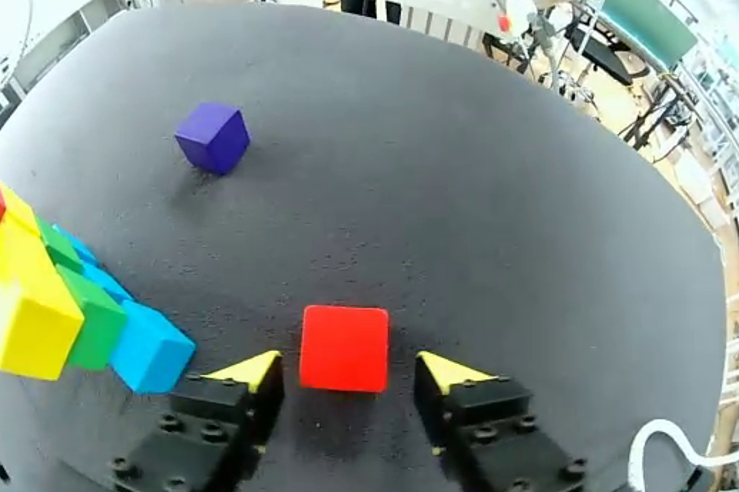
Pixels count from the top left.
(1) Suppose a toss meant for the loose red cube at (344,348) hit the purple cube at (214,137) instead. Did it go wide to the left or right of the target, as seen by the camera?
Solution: Left.
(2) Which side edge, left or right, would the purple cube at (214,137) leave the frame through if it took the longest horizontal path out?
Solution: Right.
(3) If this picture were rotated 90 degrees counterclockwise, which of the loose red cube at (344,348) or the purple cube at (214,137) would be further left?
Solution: The purple cube.
